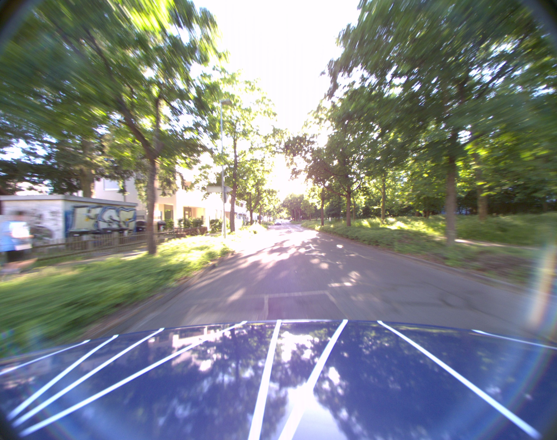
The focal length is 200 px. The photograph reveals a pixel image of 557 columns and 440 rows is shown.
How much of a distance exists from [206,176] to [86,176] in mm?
8429

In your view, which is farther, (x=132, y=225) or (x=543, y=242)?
(x=132, y=225)

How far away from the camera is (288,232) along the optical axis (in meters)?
23.2

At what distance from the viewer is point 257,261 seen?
8.04m

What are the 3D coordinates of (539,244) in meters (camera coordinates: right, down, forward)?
(10.34, 0.89, 7.78)

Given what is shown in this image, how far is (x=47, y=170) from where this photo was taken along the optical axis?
1291cm

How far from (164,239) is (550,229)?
2055cm

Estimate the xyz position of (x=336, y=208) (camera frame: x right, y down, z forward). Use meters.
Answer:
(11.76, -2.73, 40.22)

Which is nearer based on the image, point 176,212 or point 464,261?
point 464,261

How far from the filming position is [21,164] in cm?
1190

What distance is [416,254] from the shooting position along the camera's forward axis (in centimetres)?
760

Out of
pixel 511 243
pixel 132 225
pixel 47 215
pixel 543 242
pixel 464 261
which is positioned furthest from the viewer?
pixel 132 225

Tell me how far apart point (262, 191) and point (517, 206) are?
33.1 m

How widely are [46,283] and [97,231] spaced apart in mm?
9913

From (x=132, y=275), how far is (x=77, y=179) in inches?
628

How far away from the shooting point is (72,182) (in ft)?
55.1

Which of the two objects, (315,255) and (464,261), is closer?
(464,261)

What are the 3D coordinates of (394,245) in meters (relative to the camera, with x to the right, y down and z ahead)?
(5.16, 1.03, 8.79)

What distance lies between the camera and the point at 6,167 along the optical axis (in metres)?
12.6

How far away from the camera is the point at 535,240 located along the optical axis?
8020 mm

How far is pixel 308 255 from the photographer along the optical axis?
8.68m

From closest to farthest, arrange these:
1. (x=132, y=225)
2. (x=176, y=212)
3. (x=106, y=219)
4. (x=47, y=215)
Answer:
(x=47, y=215) → (x=106, y=219) → (x=132, y=225) → (x=176, y=212)

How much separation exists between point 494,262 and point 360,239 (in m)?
6.88
